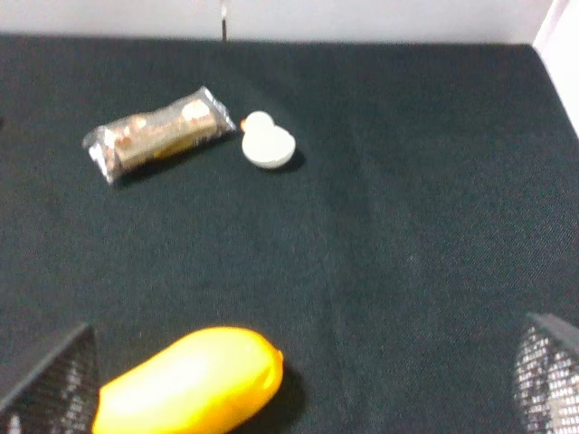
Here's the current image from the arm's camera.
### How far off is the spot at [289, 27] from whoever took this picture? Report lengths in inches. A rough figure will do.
Approximately 26 inches.

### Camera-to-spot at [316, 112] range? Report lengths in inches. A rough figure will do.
Depth: 22 inches.

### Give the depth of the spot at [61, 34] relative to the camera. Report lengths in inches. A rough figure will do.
Looks like 25 inches.

